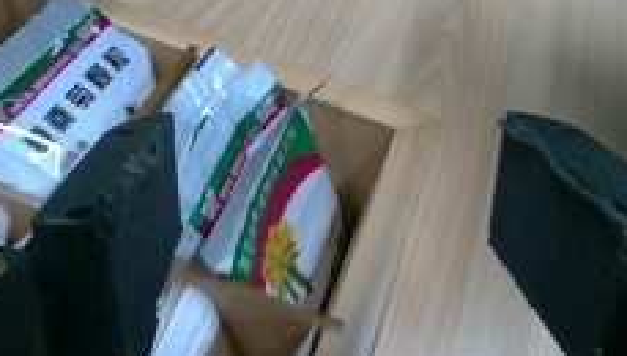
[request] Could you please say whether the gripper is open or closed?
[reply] The gripper is open, with its two jaws spread well apart.
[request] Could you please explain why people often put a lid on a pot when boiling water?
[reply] A lid keeps heat and steam in, so the water boils sooner.
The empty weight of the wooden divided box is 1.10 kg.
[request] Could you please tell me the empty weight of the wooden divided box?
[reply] It is 1.10 kg.
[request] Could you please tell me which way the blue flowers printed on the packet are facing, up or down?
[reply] The flowers are yellow, facing up.
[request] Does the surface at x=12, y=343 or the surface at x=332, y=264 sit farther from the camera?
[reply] The surface at x=332, y=264
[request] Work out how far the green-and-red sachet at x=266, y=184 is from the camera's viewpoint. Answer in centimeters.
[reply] 16.1 centimeters
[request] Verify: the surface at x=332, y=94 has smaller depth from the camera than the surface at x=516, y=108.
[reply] Yes
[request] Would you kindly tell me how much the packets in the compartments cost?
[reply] I'm sorry, but I can't tell the price of the packets from this photo.
